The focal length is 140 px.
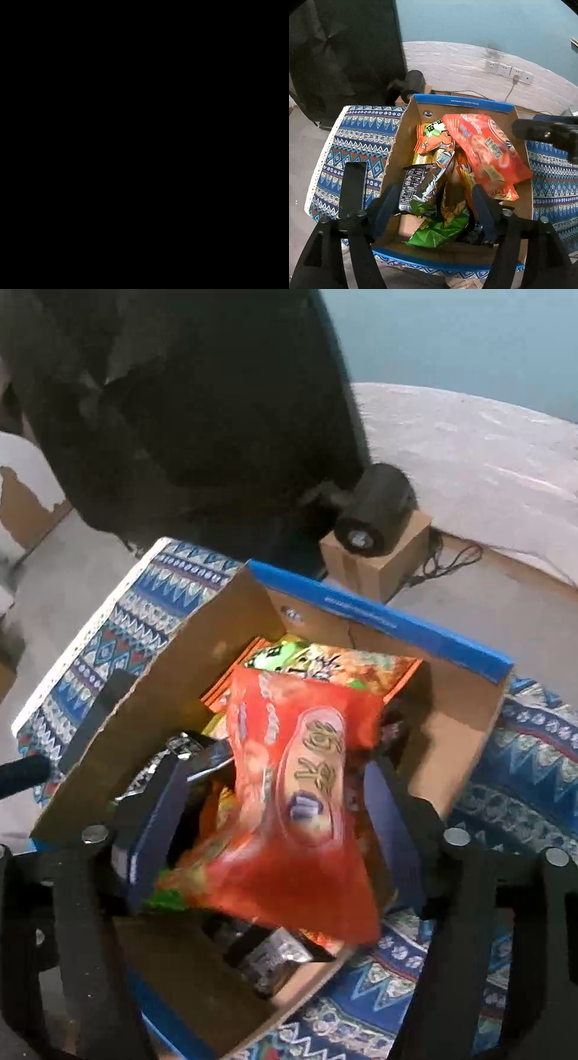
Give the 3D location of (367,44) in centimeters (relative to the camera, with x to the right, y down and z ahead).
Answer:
(-26.3, -40.6, 39.2)

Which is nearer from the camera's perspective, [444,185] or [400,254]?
[400,254]

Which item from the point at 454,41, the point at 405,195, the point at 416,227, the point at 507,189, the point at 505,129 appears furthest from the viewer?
the point at 454,41

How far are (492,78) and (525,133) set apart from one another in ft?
2.711

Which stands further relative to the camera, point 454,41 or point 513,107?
point 454,41

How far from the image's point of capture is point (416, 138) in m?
0.318

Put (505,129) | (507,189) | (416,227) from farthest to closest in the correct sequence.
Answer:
1. (505,129)
2. (416,227)
3. (507,189)

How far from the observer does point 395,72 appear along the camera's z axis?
0.686 meters

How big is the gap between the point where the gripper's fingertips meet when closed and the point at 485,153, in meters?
0.093

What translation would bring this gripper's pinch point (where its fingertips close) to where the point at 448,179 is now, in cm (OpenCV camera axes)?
(2.6, 2.2, 10.9)

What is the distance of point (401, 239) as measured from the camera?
0.225 metres

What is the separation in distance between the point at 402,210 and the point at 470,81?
85.9cm

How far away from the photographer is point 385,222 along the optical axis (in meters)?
0.081

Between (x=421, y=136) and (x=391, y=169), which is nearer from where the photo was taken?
(x=391, y=169)

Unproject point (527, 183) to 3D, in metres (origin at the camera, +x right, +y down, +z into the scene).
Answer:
(0.151, 0.061, 0.175)

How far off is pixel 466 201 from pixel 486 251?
14.3cm

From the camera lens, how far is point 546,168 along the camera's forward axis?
0.289 metres

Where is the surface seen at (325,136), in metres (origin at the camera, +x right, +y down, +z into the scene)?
(-0.876, -0.073, 0.851)

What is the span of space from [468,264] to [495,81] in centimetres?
93.1

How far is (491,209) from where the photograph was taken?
76mm

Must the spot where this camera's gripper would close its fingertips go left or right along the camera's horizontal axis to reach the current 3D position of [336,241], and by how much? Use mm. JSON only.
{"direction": "left", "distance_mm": 61}

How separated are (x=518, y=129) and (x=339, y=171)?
0.410 meters

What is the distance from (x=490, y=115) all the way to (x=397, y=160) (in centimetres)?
22.2

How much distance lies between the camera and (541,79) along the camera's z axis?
0.608m

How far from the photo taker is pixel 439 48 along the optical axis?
65.3 centimetres

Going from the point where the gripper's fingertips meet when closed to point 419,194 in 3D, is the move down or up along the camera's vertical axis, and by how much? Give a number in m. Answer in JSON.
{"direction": "down", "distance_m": 0.030}

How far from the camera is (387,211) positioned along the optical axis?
3.44 inches
